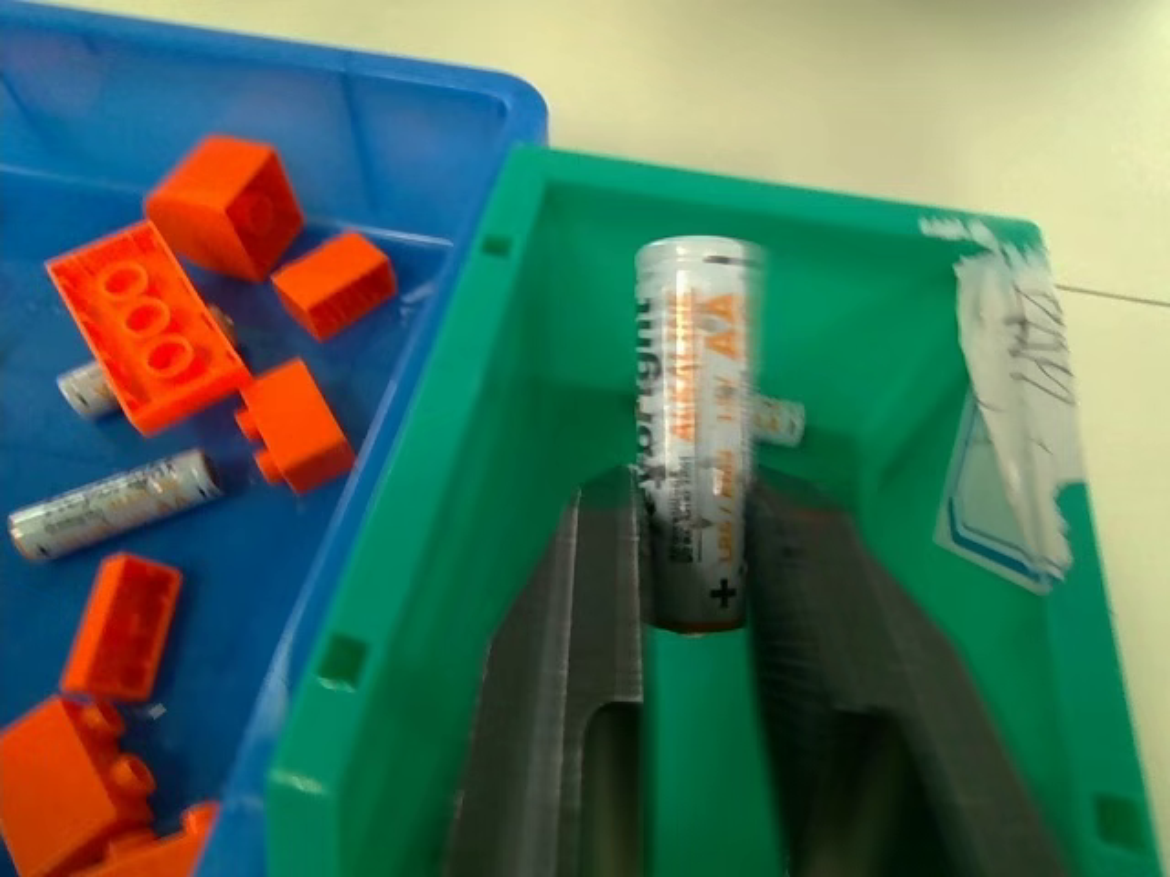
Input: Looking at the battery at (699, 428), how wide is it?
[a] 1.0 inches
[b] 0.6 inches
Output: b
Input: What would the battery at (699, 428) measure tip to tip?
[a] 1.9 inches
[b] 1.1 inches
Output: a
